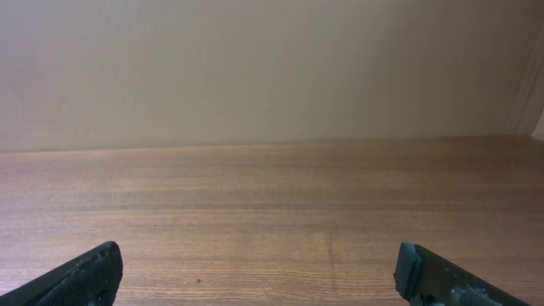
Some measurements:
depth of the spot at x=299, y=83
Approximately 58.8 cm.
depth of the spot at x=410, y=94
Approximately 59.8 cm.
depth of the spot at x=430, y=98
Approximately 60.2 cm.
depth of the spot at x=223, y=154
Approximately 59.9 cm.
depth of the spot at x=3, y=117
Approximately 61.7 cm.
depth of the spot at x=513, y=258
Approximately 33.0 cm.
